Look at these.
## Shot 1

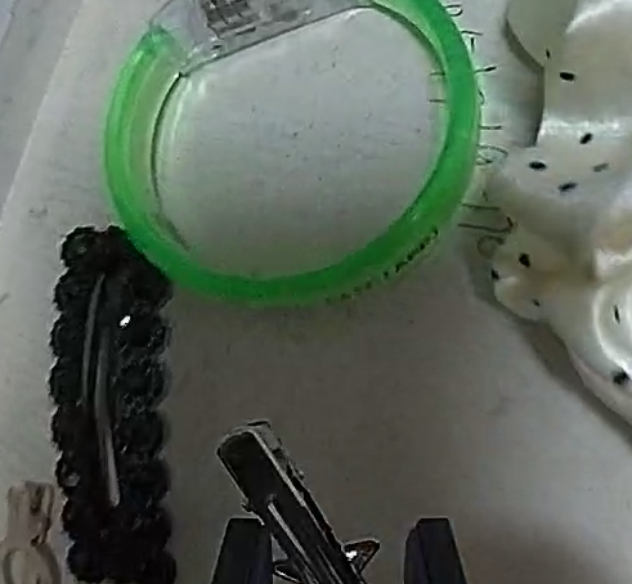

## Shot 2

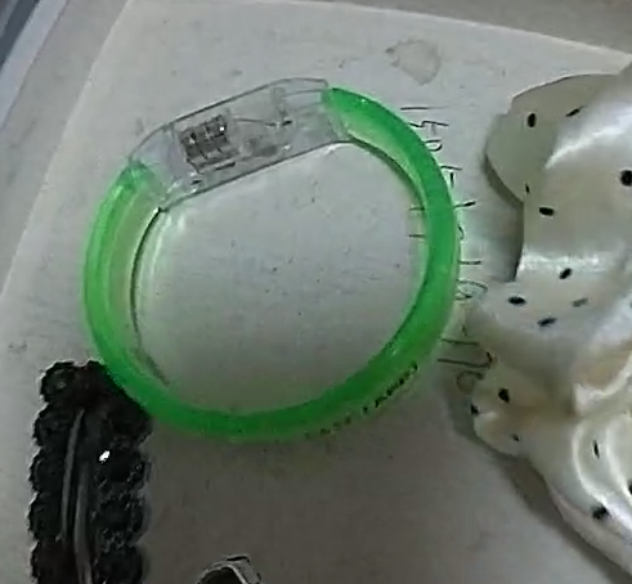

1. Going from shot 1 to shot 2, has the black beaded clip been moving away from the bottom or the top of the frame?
The top.
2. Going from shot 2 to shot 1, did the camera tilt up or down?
Down.
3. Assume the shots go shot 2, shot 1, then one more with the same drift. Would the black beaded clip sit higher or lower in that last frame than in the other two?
Higher.
